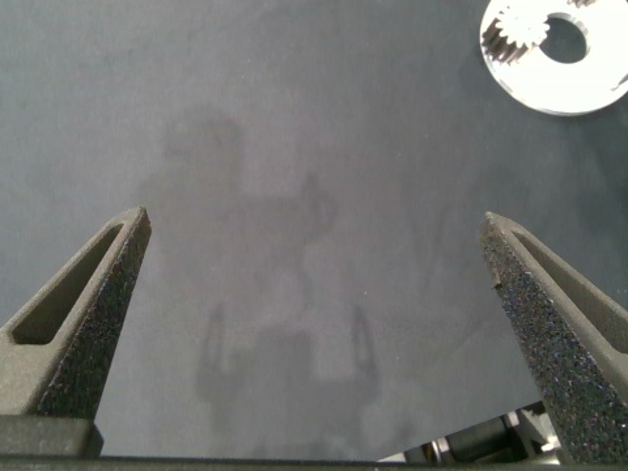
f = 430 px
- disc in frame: True
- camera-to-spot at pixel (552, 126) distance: 14.3in
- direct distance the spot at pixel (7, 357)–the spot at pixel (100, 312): 0.8in
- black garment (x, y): Can't see any black garment
